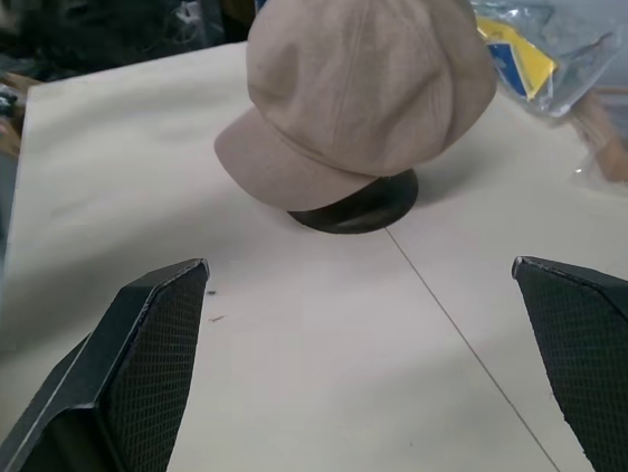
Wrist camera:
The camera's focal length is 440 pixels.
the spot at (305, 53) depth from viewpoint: 31.6 centimeters
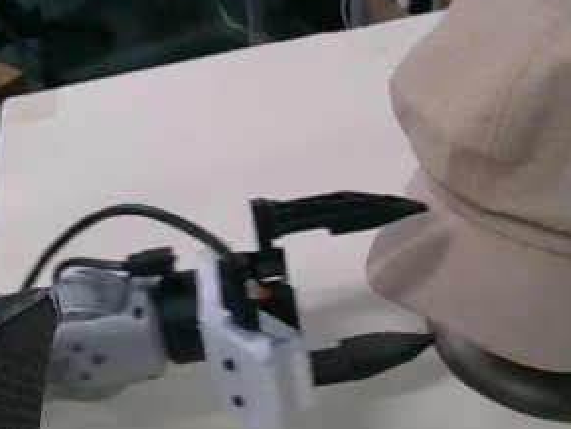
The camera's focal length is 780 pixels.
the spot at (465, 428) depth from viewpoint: 44.7 centimeters
